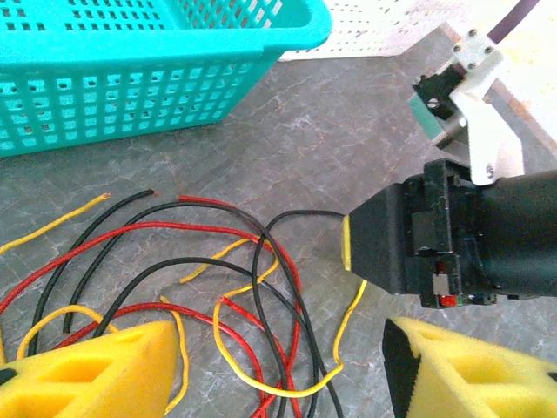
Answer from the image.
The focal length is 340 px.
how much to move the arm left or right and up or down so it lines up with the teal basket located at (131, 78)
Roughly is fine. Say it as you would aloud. Seven centimetres left, six centimetres up
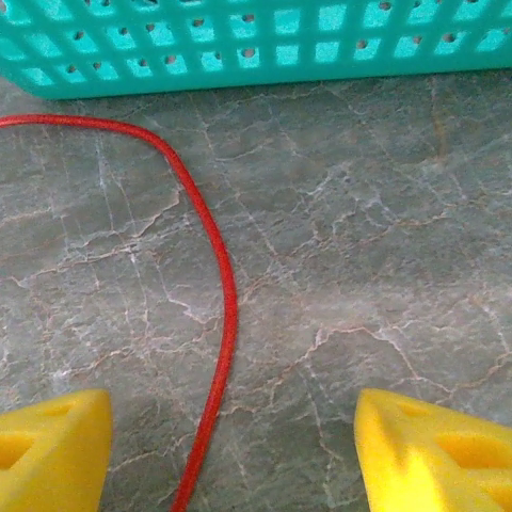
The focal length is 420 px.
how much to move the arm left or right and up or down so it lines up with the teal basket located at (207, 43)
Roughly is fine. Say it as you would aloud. One centimetre left, seven centimetres up
